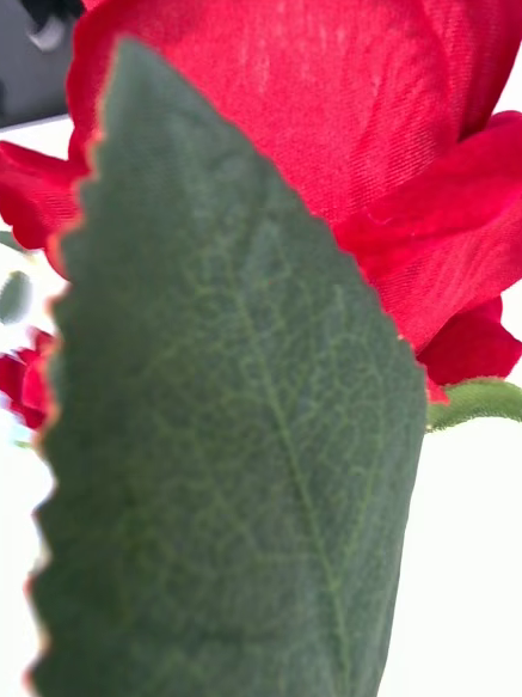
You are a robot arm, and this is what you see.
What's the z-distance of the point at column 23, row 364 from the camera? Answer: roughly 10.8 inches
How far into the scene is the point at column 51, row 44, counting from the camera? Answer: roughly 57.5 inches
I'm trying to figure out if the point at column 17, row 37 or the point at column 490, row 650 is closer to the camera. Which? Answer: the point at column 490, row 650
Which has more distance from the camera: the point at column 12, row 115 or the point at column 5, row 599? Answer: the point at column 12, row 115
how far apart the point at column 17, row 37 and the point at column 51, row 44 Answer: roughly 6.0 inches
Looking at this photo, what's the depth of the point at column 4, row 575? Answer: roughly 12.4 inches
